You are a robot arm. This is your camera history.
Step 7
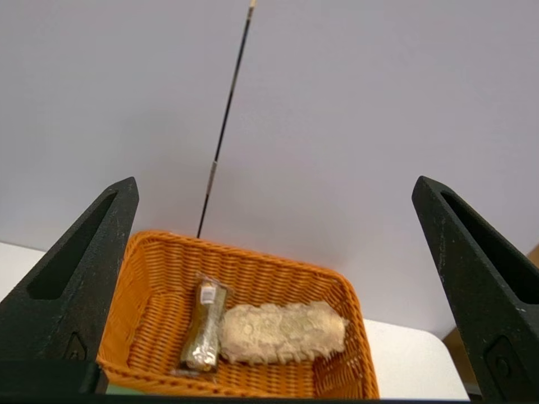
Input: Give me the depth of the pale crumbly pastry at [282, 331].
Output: 42.2 centimeters
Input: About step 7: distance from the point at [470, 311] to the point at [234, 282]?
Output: 40.7 centimeters
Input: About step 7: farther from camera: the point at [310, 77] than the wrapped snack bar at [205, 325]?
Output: No
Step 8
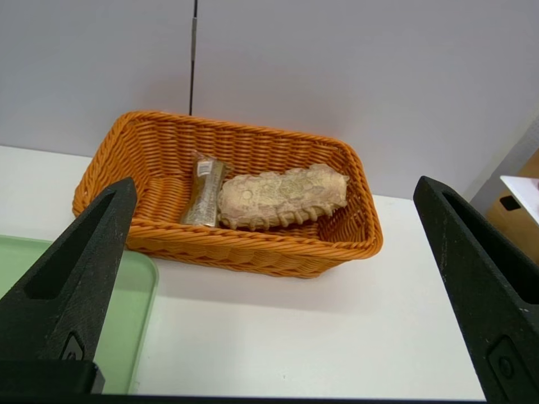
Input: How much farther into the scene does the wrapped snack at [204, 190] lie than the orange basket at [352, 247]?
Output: 6.9 centimeters
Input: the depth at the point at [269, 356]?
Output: 34.3 centimeters
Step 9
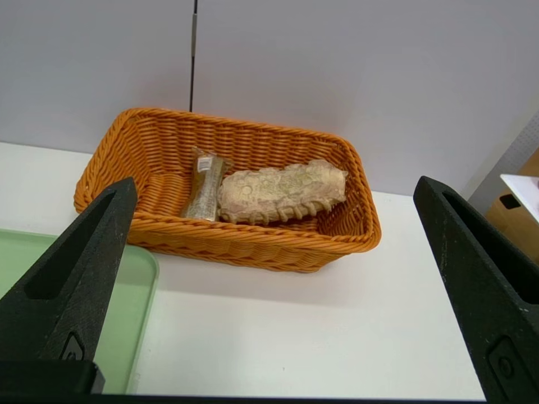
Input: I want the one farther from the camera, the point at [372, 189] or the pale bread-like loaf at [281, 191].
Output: The point at [372, 189]
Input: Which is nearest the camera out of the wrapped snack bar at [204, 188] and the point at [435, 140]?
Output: The wrapped snack bar at [204, 188]
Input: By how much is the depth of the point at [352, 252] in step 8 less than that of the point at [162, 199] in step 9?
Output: 10.5 centimeters
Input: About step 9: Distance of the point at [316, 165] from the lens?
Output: 42.9 centimeters
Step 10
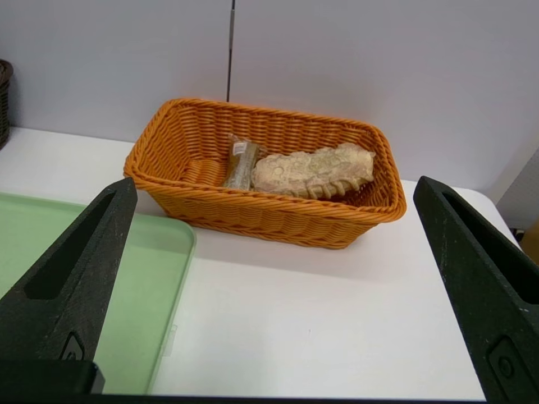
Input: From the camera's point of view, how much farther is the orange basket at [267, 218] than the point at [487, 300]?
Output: 30.4 centimeters
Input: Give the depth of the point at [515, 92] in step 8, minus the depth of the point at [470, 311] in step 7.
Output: 35.4 centimeters
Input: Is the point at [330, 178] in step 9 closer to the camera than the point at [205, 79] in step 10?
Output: Yes
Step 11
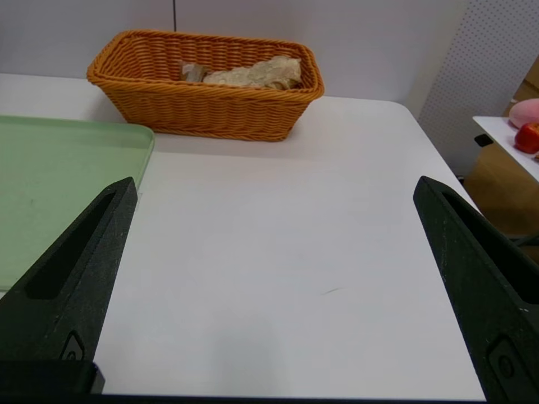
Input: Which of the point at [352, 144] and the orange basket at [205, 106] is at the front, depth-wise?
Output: The orange basket at [205, 106]
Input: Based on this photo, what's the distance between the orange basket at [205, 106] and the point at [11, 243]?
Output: 25.9 centimeters
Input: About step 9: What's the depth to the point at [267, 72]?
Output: 42.8 centimeters
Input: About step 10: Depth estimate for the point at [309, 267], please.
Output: 41.8 centimeters
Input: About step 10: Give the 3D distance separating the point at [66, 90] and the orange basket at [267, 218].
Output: 36.2 centimeters
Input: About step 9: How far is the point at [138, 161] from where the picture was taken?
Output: 44.7 centimeters
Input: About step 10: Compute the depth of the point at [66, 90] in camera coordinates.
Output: 50.8 centimeters
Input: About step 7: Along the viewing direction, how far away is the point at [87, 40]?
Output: 33.0 centimeters
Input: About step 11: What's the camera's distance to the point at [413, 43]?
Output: 59.7 centimeters
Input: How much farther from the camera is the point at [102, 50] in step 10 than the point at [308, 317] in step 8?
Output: 8.6 centimeters
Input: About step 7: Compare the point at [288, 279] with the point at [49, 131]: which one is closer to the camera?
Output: The point at [49, 131]
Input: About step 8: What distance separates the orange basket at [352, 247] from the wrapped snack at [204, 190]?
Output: 17.3 centimeters
